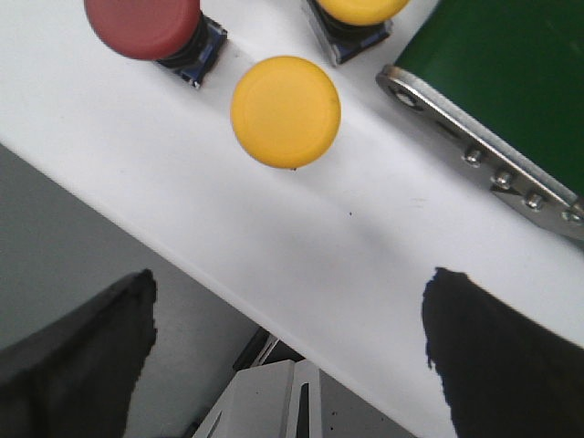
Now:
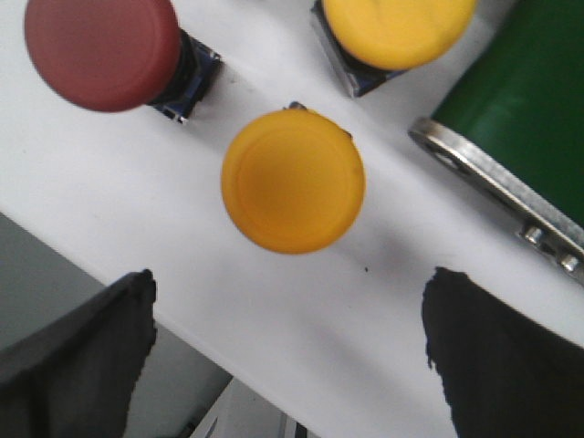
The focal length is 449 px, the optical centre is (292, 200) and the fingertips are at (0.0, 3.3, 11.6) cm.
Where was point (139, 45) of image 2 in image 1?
[170, 4]
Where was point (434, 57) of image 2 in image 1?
[393, 13]
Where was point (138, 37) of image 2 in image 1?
[170, 0]
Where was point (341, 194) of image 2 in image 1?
[322, 118]
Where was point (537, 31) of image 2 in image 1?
out of view
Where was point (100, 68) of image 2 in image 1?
[142, 23]
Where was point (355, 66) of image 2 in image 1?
[335, 33]
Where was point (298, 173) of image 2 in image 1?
[289, 102]
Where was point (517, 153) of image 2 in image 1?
[456, 87]
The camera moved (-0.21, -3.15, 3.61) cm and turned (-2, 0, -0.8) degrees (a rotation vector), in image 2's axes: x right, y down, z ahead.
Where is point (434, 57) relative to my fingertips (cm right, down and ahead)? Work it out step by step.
Match in image 1: (393, 13)
Lens distortion: small
Corrected for the turn = (393, 13) rotated by (2, 0, 0.8) degrees = (397, -4)
Shift in y = -4 - 57 = -61 px
Pixels from centre = -4 - 200 = -204 px
Depth = (focal length * move down - pixels from centre * move ahead) / shift = (449 * (-3.15) - (-204) * 3.61) / (-61) = (-1414.35 - (-736.44)) / (-61) = -677.91 / (-61) = 11.1 cm
Right of the camera = (x - centre x) * depth / focal length = (434 - 292) * 11.1 / 449 = 3.5 cm
Down from the camera = (y - centre y) * depth / focal length = (57 - 200) * 11.1 / 449 = -3.5 cm
Offset = (right, down, depth) - fingertips = (3.5, -3.5, 11.1) - (0.0, 3.3, 11.6) = (3.5, -6.8, -0.5) cm
Between the fingers? no
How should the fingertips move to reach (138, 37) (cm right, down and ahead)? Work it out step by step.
Match in image 1: (170, 0)
Lens distortion: small
Corrected for the turn = (170, 0) rotated by (2, 0, 0.8) degrees = (171, -21)
Shift in y = -21 - 37 = -58 px
Pixels from centre = -21 - 200 = -221 px
Depth = (focal length * move down - pixels from centre * move ahead) / shift = (449 * (-3.15) - (-221) * 3.61) / (-58) = (-1414.35 - (-797.81)) / (-58) = -616.54 / (-58) = 10.6 cm
Right of the camera = (x - centre x) * depth / focal length = (138 - 292) * 10.6 / 449 = -3.6 cm
Down from the camera = (y - centre y) * depth / focal length = (37 - 200) * 10.6 / 449 = -3.8 cm
Offset = (right, down, depth) - fingertips = (-3.6, -3.8, 10.6) - (0.0, 3.3, 11.6) = (-3.6, -7.1, -1.0) cm
Between the fingers? no
